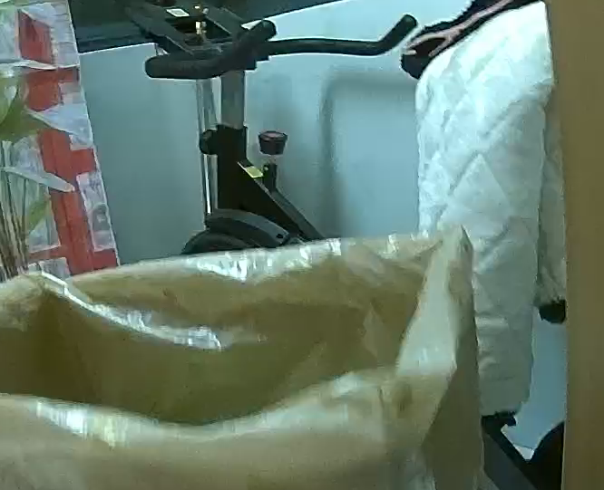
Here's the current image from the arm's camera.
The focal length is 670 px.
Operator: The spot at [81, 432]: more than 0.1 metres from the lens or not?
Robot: Yep.
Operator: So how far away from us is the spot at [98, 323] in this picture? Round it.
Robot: 0.41 metres, roughly.
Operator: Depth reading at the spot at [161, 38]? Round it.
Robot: Roughly 1.22 metres from the viewpoint.
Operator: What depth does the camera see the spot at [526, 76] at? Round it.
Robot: The spot at [526, 76] sits about 0.68 metres away.
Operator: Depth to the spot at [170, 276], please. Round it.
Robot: Depth: 0.40 metres.
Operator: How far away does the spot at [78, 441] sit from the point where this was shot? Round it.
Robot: That's 0.20 metres.
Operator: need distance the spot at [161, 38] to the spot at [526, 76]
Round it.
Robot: Best guess: 0.76 metres.
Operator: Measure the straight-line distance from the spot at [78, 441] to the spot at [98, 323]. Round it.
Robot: roughly 0.22 metres
